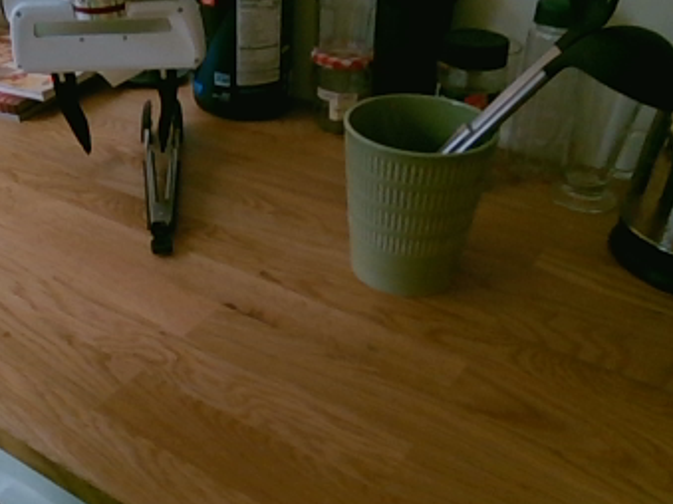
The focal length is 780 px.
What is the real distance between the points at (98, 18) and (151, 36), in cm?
5.6
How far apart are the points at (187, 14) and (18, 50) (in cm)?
18.3
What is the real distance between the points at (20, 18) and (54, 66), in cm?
5.6
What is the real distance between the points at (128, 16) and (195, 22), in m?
0.069
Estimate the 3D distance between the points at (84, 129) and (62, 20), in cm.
12.1
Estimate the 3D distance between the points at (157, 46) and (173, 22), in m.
0.030
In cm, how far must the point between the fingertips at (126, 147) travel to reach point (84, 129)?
5.0
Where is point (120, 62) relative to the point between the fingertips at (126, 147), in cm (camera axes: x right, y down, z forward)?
0.5, -7.9, -7.2
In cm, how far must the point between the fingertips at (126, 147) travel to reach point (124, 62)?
10.7
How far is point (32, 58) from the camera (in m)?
0.806
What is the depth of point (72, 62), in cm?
80.4
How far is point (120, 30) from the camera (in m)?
0.785
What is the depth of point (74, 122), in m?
0.848
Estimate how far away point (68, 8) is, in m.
0.775
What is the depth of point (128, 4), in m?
0.766
